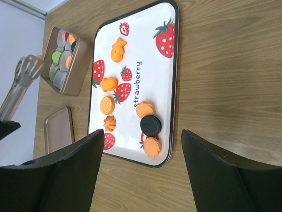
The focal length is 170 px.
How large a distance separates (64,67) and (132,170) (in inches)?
16.05

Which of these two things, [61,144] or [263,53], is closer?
[263,53]

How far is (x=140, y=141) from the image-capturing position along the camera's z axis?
388 mm

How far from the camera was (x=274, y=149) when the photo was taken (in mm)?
247

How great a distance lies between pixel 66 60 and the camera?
0.575 meters

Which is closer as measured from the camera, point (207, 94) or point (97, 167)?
point (97, 167)

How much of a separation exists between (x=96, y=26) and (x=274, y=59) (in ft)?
1.529

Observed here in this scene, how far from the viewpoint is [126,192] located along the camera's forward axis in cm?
41.0

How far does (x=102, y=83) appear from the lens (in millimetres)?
468

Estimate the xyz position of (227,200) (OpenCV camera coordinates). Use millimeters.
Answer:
(35, 39, 72)

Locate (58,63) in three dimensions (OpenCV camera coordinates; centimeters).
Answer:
(-29.2, -15.0, 59.3)

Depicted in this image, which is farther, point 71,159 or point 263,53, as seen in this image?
point 263,53

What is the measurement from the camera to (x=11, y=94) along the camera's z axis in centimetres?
38.6

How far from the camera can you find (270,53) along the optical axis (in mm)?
258

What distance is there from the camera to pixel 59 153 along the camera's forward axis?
0.089 metres

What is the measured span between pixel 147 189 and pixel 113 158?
0.121m

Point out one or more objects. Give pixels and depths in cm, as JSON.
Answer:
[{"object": "tin", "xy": [77, 66], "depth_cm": 50.7}]

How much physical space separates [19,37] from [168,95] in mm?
745
